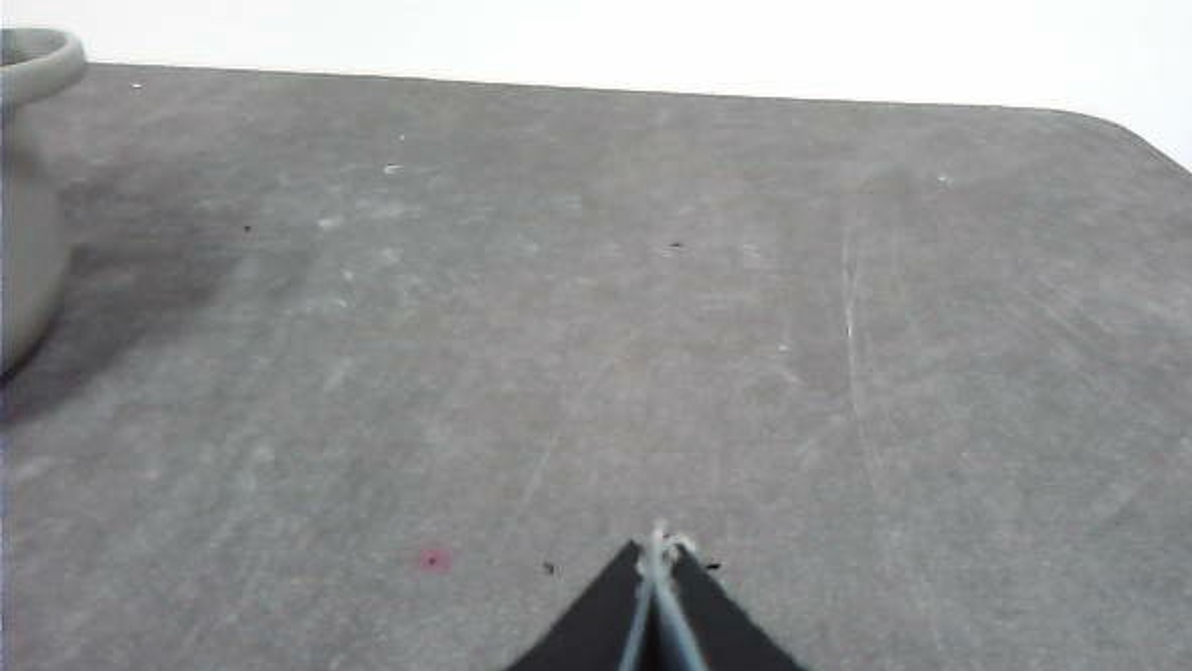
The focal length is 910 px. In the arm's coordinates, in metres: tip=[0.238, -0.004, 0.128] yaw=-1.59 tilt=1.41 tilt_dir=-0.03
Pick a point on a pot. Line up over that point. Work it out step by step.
Pot: pixel (27, 184)
Spot straight below the gripper: below the image
Error right in the image ≈ -0.231 m
Error up in the image ≈ 0.234 m
Image right, in the arm's axes = (cos(yaw), sin(yaw)) = (cos(-1.59), sin(-1.59)) = (-0.019, -1.000)
Image up, in the arm's axes = (-sin(yaw), cos(yaw)) = (1.000, -0.019)
Move = error right × image right + error up × image up = -0.231 × (-0.019, -1.000) + 0.234 × (1.000, -0.019) = (0.238, 0.227) m
Goal = tip + move = (0.238, -0.004) + (0.238, 0.227) = (0.476, 0.223) m
Length of the move = √(0.238² + 0.227²) = 0.329 m
Lined up to begin with (within 0.02 m)? 0.329 ≥ 0.02, so no
